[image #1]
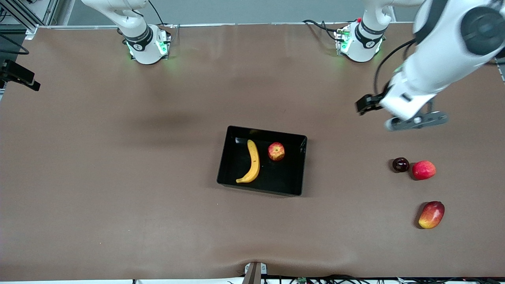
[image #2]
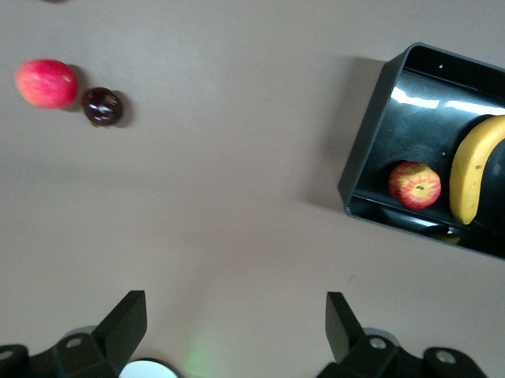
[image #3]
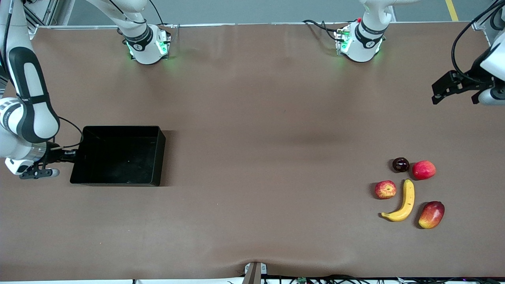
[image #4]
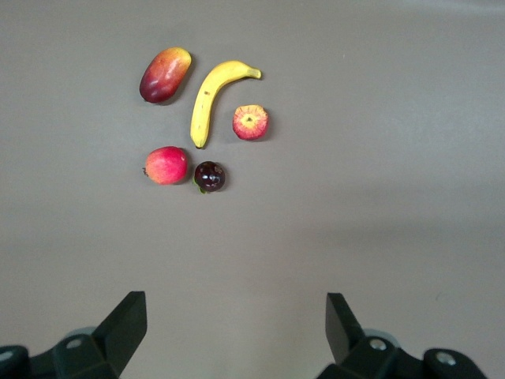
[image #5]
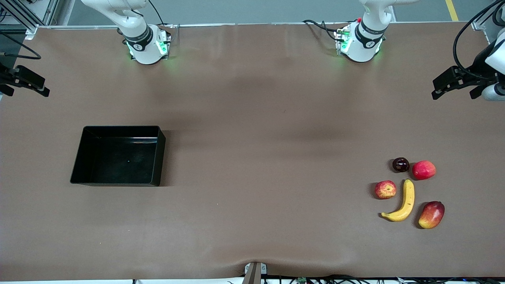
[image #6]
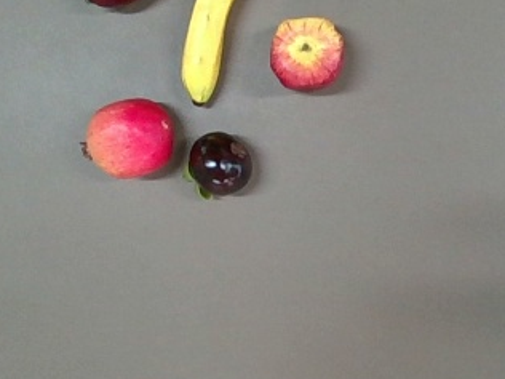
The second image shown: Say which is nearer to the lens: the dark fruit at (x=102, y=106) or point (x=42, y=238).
The dark fruit at (x=102, y=106).
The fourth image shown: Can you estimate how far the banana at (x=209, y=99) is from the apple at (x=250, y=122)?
9.8 centimeters.
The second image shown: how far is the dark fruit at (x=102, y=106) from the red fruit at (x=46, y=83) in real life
8.4 centimeters.
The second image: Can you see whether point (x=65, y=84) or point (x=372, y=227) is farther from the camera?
Point (x=372, y=227).
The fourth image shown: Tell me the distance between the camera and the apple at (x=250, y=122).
55.7 centimeters.
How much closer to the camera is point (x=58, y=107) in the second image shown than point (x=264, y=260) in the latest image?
15.9 centimeters.
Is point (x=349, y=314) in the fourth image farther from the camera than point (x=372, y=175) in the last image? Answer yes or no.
No.
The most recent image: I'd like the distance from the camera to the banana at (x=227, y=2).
58.9 centimeters.
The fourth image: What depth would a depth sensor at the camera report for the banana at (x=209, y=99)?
58.3 centimeters.
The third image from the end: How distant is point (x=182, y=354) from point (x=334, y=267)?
39.7 centimeters.
